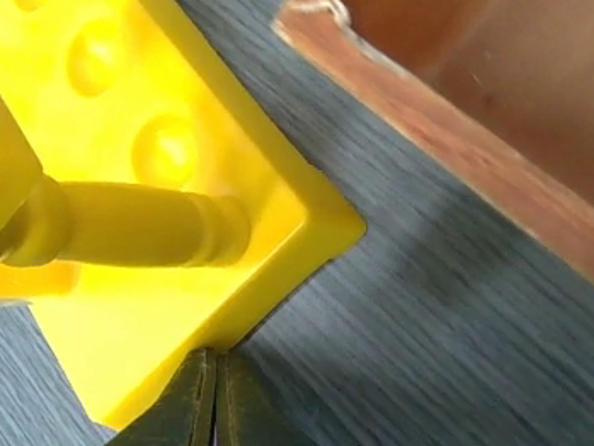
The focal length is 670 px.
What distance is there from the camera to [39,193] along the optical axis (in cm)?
8.3

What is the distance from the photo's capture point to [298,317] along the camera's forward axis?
14.1 centimetres

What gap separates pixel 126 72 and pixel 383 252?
65 mm

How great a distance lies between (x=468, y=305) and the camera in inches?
4.97

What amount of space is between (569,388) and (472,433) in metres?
0.019

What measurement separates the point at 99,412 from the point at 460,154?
10.0cm

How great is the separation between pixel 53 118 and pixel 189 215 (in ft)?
0.185

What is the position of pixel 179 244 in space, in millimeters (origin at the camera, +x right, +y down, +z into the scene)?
(-20, 4, 110)

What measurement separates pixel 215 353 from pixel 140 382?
0.67 inches

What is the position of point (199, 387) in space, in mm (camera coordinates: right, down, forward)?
(-17, 28, 113)

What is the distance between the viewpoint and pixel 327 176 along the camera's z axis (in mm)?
140

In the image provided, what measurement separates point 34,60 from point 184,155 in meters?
0.048

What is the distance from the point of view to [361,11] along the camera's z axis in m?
0.096

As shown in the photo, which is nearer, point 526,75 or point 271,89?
point 526,75

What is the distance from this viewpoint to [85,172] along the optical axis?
0.469 feet

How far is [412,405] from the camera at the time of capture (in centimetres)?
12.9

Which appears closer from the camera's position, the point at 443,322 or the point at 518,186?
the point at 518,186

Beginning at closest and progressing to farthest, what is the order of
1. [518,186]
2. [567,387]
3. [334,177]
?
[518,186] < [567,387] < [334,177]

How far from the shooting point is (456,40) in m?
0.125

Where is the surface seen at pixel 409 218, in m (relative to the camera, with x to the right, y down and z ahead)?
(0.021, -0.001, 0.132)

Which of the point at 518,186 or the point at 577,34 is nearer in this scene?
the point at 518,186

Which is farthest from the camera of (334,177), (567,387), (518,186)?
(334,177)

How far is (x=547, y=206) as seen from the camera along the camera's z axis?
7.6 centimetres
